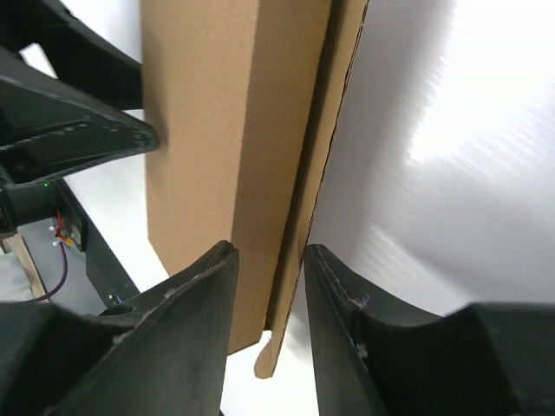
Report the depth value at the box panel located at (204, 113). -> 0.154m
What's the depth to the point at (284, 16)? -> 0.111m
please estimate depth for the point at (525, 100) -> 0.117m
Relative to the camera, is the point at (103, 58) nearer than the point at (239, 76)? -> no
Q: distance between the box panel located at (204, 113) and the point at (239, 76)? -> 0.036m
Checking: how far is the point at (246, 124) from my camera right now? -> 0.128m
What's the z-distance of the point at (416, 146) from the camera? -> 0.146m
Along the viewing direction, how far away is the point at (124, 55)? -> 0.226m
